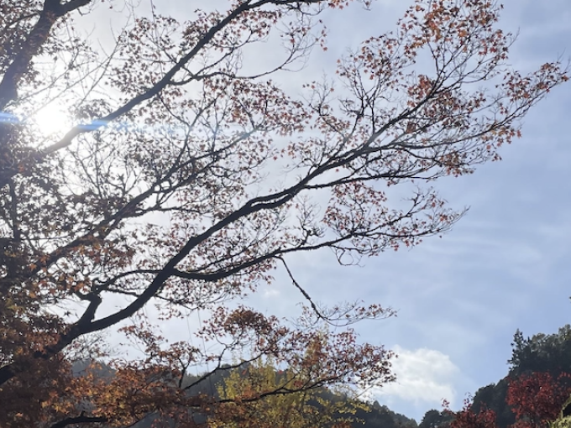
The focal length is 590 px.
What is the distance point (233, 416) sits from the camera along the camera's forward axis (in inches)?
344

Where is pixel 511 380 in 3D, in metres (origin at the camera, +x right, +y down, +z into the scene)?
(5.66, 4.17, 14.33)

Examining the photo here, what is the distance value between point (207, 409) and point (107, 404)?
4.33 ft

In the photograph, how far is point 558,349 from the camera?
30.8 m

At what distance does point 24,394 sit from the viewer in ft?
21.6

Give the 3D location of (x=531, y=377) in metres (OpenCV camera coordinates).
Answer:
(6.33, 4.19, 14.68)

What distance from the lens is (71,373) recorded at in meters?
8.16

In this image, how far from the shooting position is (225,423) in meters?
8.84

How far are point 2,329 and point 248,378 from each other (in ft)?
42.8

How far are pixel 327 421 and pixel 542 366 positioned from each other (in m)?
16.5

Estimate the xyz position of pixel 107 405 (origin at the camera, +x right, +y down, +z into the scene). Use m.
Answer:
(-2.29, 2.48, 7.78)

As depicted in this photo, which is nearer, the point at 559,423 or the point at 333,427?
the point at 559,423

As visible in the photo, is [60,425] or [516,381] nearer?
[60,425]

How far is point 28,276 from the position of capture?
6.98m

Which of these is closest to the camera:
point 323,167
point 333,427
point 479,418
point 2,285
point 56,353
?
point 2,285

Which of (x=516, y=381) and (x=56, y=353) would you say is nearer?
(x=56, y=353)

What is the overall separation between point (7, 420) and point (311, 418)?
628 inches

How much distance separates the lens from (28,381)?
6.93 meters

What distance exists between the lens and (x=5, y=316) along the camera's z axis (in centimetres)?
641

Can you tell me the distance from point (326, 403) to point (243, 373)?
3.40 meters

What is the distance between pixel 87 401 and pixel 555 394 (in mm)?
10615

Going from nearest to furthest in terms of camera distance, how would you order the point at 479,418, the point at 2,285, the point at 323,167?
the point at 2,285
the point at 323,167
the point at 479,418

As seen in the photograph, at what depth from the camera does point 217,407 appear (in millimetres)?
8639
